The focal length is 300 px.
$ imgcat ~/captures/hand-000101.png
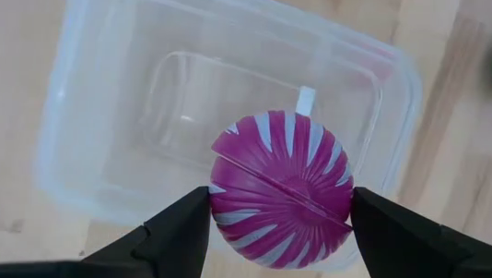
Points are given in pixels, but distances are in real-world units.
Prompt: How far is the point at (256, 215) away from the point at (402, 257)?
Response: 4.4 cm

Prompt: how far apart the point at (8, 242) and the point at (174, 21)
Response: 20.7 cm

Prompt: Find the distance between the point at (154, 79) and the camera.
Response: 22.1 cm

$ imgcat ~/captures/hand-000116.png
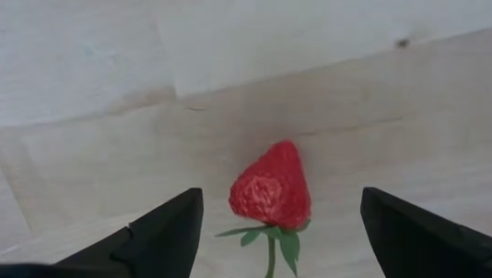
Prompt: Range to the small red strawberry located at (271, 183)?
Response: 10.6 cm

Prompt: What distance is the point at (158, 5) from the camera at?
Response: 11.8 cm

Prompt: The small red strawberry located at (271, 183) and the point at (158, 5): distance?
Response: 8.1 cm

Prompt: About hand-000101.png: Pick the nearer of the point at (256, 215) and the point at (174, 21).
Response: the point at (256, 215)

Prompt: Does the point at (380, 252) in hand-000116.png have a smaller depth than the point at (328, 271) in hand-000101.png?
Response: yes

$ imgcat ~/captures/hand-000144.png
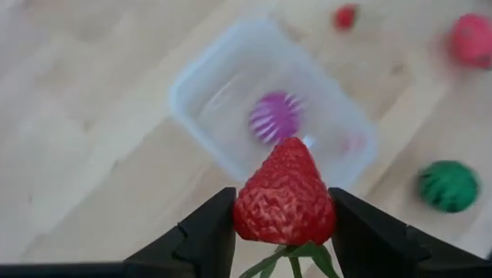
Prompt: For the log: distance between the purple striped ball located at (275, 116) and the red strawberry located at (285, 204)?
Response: 22.2 cm

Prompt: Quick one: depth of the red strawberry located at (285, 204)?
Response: 8.4 cm

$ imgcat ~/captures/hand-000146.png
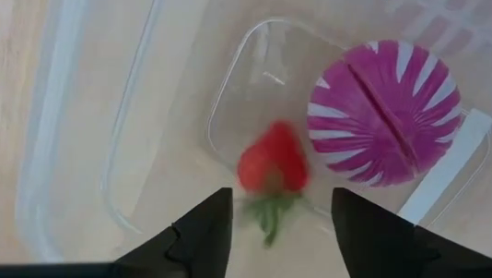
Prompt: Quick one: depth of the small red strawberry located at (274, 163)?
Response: 13.9 cm

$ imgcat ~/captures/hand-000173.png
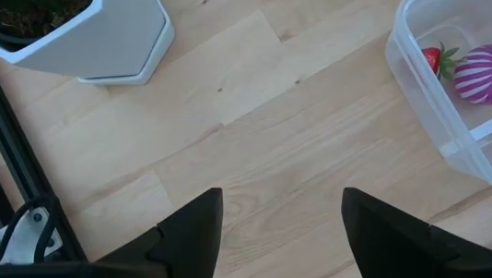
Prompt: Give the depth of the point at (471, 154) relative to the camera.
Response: 21.3 cm

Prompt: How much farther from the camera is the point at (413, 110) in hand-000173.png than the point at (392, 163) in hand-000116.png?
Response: 17.4 cm

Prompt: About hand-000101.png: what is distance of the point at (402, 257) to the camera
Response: 7.2 cm

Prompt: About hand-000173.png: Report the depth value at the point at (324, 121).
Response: 31.3 cm

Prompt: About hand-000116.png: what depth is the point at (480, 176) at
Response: 12.3 cm

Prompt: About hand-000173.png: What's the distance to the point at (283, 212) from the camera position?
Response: 31.3 cm

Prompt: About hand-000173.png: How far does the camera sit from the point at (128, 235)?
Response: 33.5 cm

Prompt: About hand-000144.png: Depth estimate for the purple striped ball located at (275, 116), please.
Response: 30.1 cm

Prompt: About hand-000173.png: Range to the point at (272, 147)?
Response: 31.9 cm

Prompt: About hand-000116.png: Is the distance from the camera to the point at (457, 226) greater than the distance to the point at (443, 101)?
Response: no

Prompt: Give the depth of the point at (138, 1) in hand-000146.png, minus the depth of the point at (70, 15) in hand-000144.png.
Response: -17.8 cm

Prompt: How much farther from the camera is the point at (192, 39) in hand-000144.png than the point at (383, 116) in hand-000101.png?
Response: 10.9 cm

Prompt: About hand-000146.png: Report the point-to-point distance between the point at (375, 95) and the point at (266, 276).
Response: 13.1 cm

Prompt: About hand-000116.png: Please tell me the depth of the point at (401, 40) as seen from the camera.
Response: 11.3 cm

